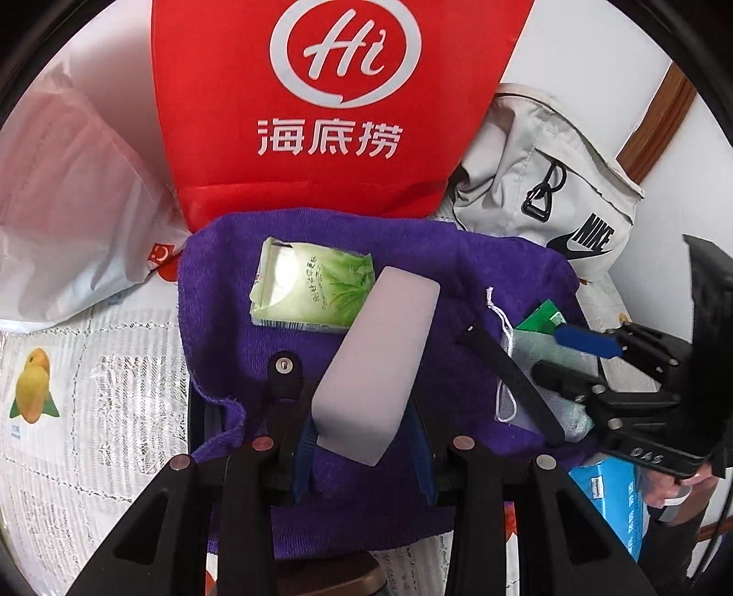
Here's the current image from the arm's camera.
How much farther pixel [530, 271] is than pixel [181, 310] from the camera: 10.3 cm.
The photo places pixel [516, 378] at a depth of 19.6 cm.
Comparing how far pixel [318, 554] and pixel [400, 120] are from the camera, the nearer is pixel [318, 554].
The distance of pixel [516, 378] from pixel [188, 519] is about 22.3 cm.
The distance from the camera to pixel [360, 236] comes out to 19.6 cm.
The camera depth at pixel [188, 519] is 4.6 cm.
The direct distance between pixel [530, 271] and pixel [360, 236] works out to 17.1 cm.
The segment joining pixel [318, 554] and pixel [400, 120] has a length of 25.0 cm.
